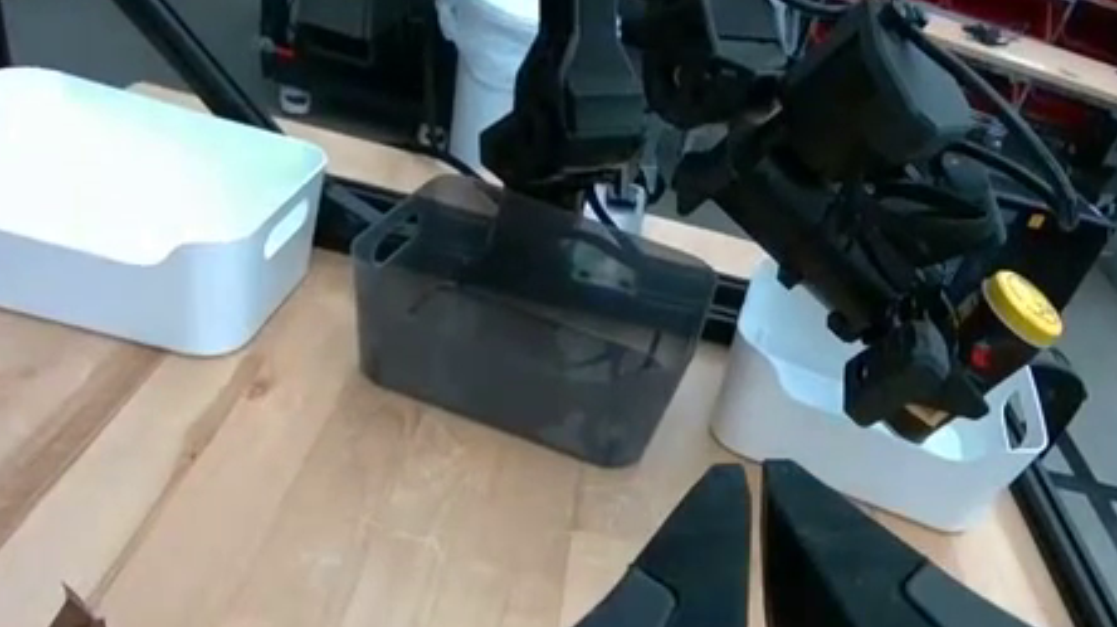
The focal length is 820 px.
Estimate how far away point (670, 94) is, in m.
0.429
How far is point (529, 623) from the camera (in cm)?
37.9
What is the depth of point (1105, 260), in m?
3.695
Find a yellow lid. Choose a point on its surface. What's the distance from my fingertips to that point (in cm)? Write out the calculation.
Where the fingertips would meet: pixel (748, 497), depth ≈ 10.9 cm
Yellow lid: pixel (1012, 295), depth ≈ 42.2 cm
Ahead = object depth - fingertip depth = 42.2 - 10.9 = 31.3 cm
Right of the fingertips ≈ 16.7 cm
Down from the fingertips ≈ -5.1 cm
Distance = √(ahead² + right² + down²) = √(31.3² + 16.7² + (-5.1)²) = 35.8 cm
